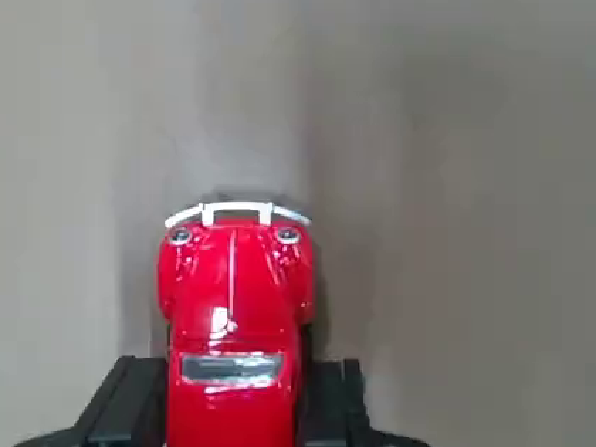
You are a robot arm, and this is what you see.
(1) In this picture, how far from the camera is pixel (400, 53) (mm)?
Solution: 166
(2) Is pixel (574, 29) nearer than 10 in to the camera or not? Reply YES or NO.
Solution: YES
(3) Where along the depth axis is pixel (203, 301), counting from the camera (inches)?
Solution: 5.2
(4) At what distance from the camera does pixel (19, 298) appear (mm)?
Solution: 179
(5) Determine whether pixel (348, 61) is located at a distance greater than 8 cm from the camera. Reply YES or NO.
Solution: YES
